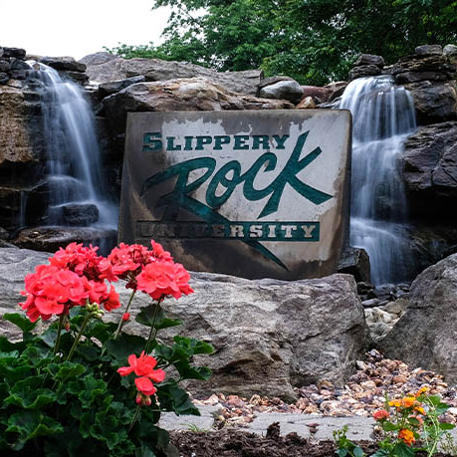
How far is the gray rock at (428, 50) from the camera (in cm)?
988.3
